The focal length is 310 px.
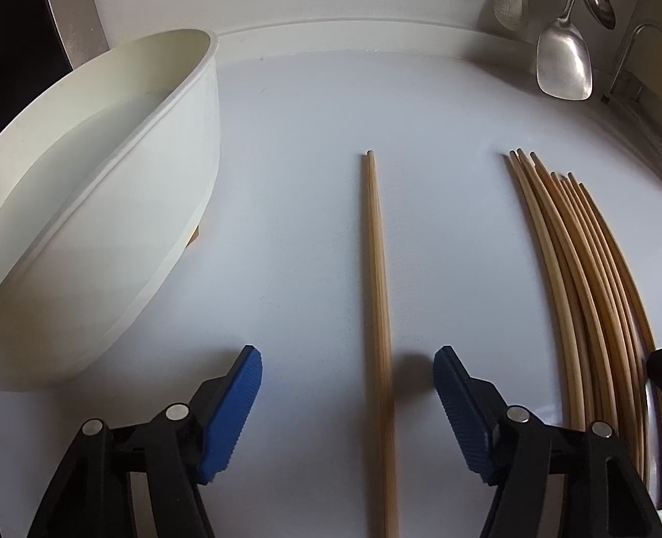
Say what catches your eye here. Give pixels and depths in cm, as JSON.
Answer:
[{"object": "white counter", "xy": [296, 133], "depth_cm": 20.2}, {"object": "white oval tub", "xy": [92, 185], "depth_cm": 7.0}]

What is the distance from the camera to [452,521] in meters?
0.085

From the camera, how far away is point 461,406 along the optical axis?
83 mm

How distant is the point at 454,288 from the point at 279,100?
0.657 feet

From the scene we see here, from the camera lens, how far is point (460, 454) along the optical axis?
100 millimetres

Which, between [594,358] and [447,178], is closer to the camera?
[594,358]

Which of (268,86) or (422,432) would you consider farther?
(268,86)

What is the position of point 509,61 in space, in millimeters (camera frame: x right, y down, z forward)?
(217, -259, 279)

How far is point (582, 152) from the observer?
19.8 centimetres

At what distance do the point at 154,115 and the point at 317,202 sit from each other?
0.327 feet

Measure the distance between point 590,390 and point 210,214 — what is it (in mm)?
218

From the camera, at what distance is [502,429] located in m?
0.067

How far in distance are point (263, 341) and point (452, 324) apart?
0.083 meters

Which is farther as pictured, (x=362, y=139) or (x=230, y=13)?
(x=230, y=13)

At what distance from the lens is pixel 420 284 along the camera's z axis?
0.140 m

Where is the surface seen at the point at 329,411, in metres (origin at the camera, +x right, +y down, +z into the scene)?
(-0.001, 0.055, 0.113)

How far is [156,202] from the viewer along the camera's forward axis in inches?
4.10

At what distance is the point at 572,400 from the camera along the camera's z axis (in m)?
0.102
